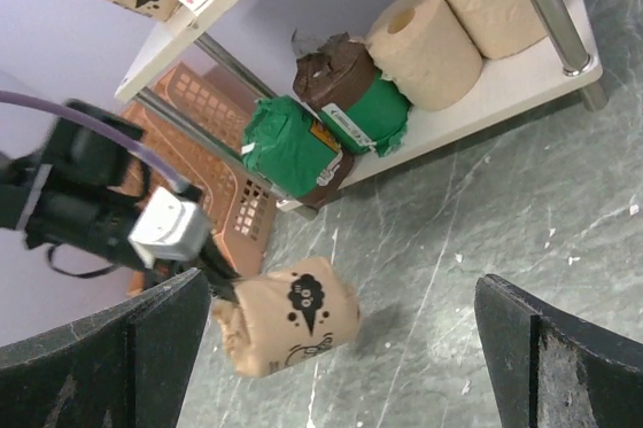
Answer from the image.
Edge to edge, how wide is the kraft-paper-wrapped roll at pixel (417, 41)? ~4.1 in
If you measured the kraft-paper-wrapped roll at pixel (417, 41) with a tape, what would you get along its longest side? ~5.9 in
Please tell me the depth of the kraft-paper-wrapped roll at pixel (417, 41) as seen from the camera. ~20.4 in
What's the camera's distance to the silver shelf leg at pixel (560, 38)? ~17.4 in
